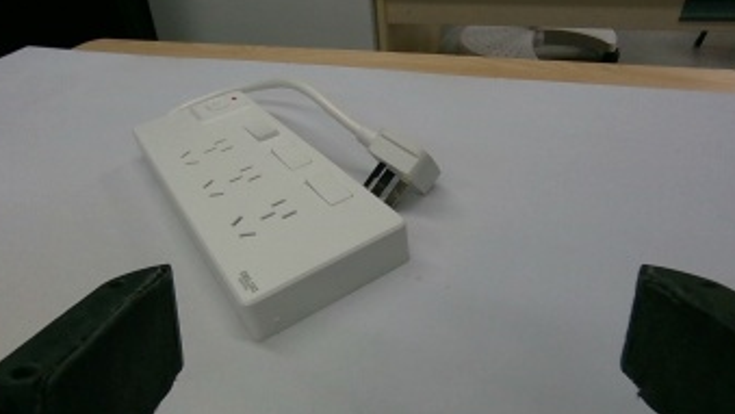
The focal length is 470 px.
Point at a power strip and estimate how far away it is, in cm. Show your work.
Location: (259, 207)
Edges: (198, 238), (378, 133)
Apparent size = sqrt((378 - 198)^2 + (238 - 133)^2) = 208 px
Actual size: about 11.9 cm
Distance from the camera = focal length * actual size / apparent size = 470 * 11.9 / 208 = 26.9 cm
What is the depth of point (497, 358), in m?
0.191
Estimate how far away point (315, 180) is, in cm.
25.7
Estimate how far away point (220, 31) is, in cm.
166.8
